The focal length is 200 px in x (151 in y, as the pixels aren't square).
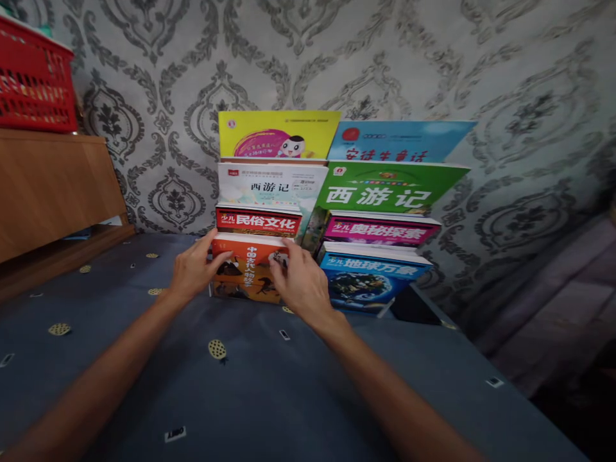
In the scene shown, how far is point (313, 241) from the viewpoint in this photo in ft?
1.45

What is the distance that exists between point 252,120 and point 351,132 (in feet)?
0.49

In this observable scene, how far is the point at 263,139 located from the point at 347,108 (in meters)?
0.34

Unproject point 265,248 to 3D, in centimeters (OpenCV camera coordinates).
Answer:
(-7.1, 4.0, 34.8)

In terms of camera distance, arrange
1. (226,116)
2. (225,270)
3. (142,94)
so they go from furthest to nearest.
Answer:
1. (142,94)
2. (225,270)
3. (226,116)

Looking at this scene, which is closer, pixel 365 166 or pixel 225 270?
pixel 365 166

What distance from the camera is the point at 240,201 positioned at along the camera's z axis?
34.8cm

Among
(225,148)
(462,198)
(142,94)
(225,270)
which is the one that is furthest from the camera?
(462,198)

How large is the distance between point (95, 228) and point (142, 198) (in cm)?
21.4

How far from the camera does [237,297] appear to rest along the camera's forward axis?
1.424 ft

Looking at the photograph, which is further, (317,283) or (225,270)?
(225,270)

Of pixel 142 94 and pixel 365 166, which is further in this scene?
pixel 142 94

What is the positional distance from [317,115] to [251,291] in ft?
1.40

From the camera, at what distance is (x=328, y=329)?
0.27 metres

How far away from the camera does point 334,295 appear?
445mm

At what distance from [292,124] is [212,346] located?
1.619 feet

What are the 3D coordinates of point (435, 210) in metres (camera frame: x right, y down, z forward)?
(0.362, -0.083, 0.802)

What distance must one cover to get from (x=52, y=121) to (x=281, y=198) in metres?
0.55

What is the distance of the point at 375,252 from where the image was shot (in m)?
0.38

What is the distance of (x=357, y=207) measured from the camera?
395 millimetres

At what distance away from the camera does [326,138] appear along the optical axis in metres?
0.34

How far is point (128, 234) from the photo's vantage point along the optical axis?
58.3 cm

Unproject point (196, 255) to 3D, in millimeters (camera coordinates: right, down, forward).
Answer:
(-169, 53, 283)
